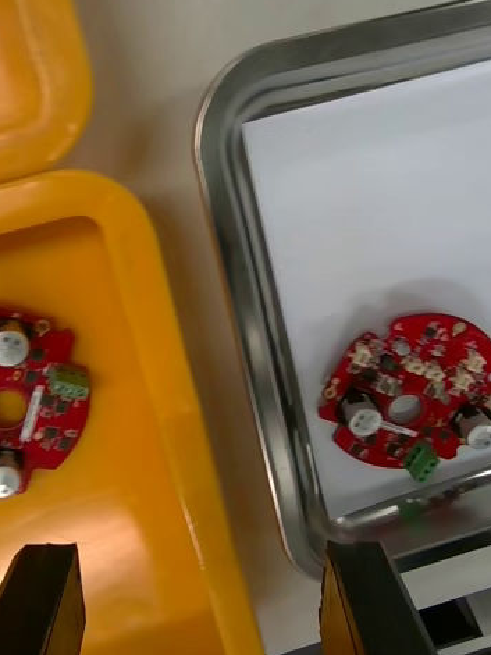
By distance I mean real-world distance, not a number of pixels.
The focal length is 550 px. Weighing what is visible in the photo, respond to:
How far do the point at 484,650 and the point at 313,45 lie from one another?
2.060 feet

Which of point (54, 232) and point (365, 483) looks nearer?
point (54, 232)

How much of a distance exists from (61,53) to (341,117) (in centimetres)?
13.1

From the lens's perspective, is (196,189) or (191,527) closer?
(191,527)

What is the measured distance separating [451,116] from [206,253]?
0.426 ft

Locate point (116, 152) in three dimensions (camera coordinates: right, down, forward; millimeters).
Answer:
(-56, -76, 229)

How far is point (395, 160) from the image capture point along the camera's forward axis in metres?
0.254

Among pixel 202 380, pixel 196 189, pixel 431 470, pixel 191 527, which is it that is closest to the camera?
pixel 191 527

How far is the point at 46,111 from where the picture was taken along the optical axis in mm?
160

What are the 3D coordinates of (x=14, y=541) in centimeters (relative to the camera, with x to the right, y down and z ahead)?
(-11.5, 10.7, 26.8)

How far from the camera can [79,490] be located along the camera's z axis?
10.55 inches

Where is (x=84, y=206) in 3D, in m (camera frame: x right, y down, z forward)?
(-0.052, -0.039, 0.170)

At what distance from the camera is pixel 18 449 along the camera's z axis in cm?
24.9

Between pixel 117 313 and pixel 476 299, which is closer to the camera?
pixel 117 313

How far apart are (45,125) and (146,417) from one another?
0.149 m

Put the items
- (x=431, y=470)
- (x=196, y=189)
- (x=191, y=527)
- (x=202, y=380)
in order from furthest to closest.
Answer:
(x=431, y=470) → (x=202, y=380) → (x=196, y=189) → (x=191, y=527)

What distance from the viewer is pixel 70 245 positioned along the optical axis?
0.764 ft

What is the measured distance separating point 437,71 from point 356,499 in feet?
0.712

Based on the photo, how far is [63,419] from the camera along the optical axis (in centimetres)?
25.2

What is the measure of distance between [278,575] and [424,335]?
15.5cm

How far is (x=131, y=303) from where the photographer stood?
182 millimetres

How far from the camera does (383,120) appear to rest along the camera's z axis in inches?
9.75

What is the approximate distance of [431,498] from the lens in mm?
304
